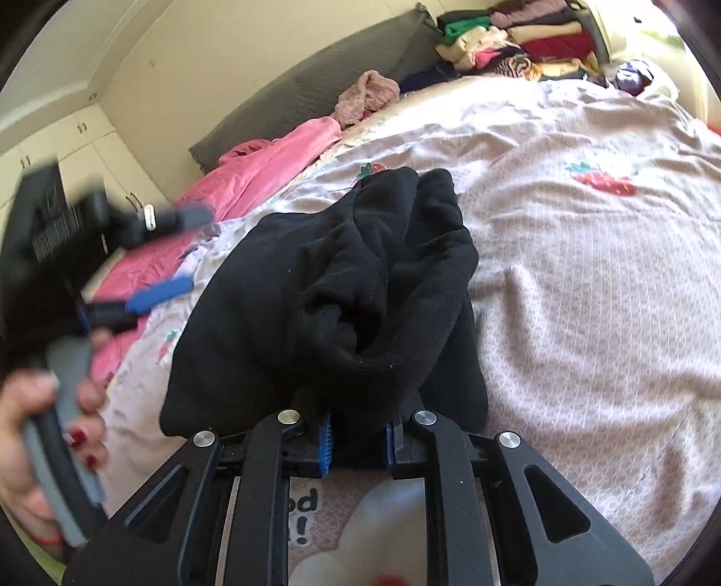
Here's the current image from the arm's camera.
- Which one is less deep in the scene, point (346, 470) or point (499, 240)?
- point (346, 470)
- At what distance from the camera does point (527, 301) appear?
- 4.4 in
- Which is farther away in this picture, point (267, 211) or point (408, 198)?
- point (267, 211)
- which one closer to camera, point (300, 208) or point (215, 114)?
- point (300, 208)
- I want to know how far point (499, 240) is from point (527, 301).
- 2.3 in
